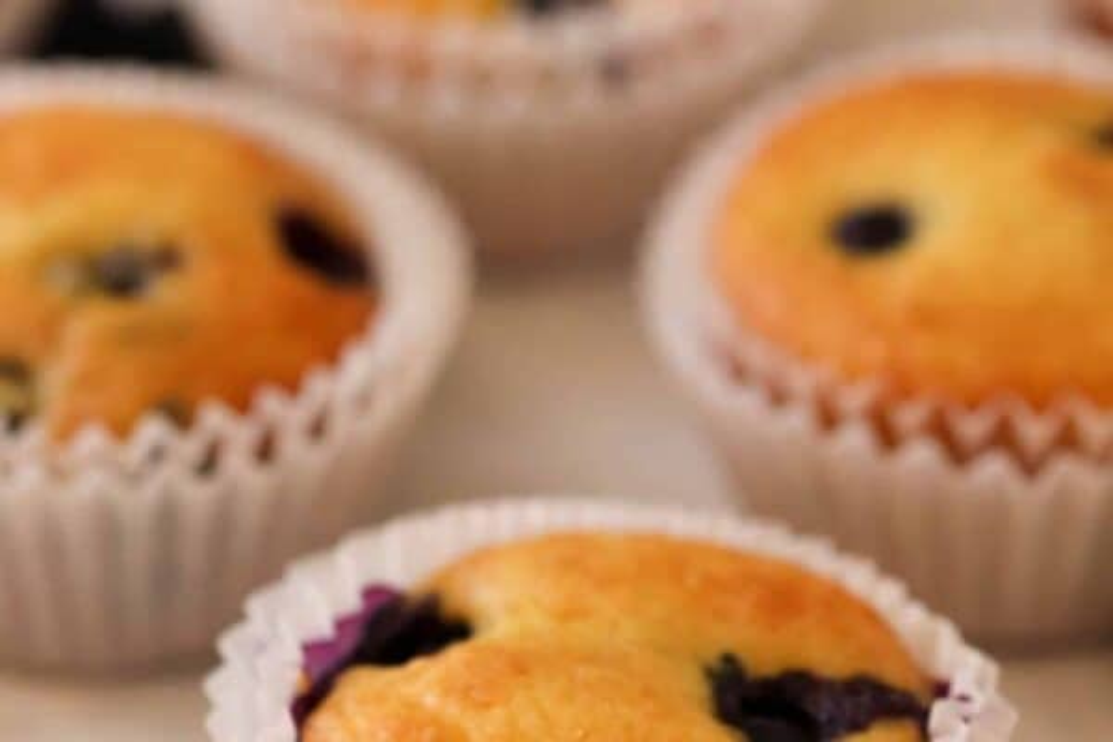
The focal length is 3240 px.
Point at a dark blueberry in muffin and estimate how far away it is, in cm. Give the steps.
Pixel: (377, 640)
Edges: (294, 703), (440, 609)
Span in the image = √((440 − 294)² + (703 − 609)²) = 174 px
Real span ≈ 1.5 cm
Depth = focal length × real span ÷ span in the image = 3240 × 1.5 ÷ 174 = 27.9 cm
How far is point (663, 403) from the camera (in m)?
0.356
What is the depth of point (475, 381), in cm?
36.0
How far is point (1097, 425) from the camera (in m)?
0.309
